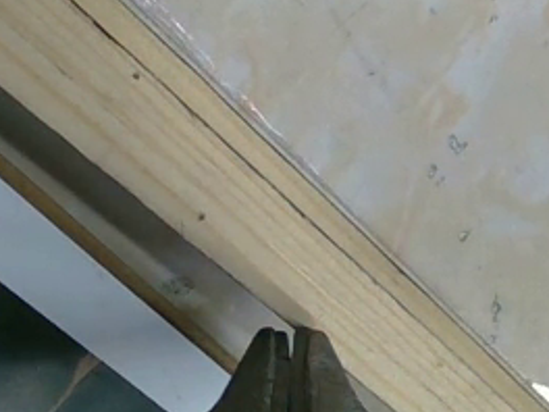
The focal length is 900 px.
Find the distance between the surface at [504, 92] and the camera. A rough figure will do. 17 centimetres
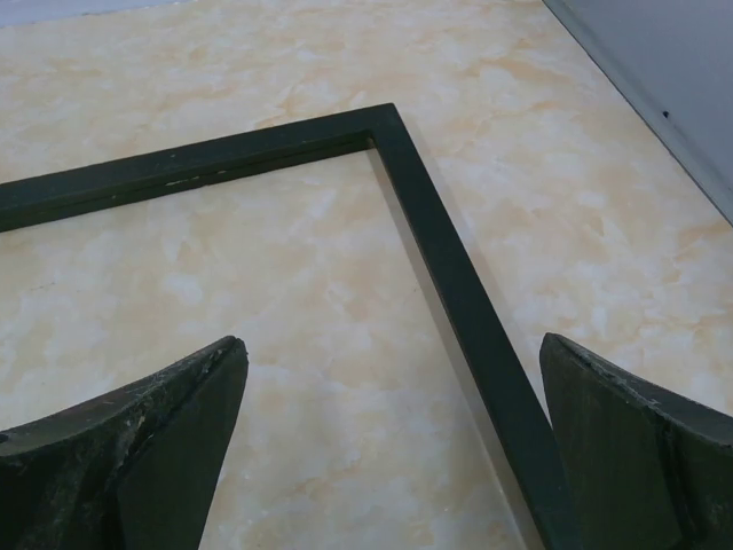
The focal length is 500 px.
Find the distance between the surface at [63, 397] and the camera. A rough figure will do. 23 centimetres
